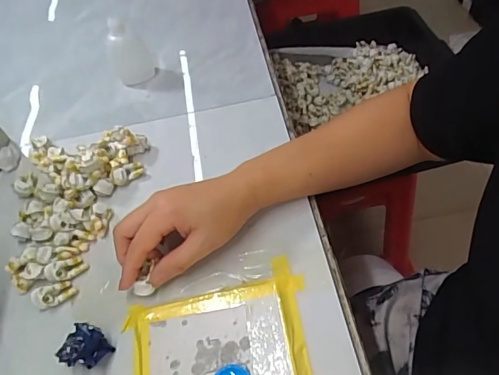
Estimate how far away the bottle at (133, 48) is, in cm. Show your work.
Edge pixels: (108, 18), (145, 82)
Physical span ≈ 8.9 cm
Span in the image = √((145 - 108)² + (82 - 18)²) = 74 px
Focal length ≈ 420 px
Depth = focal length × physical span / span in the image = 420 × 8.9 / 74 = 50.5 cm
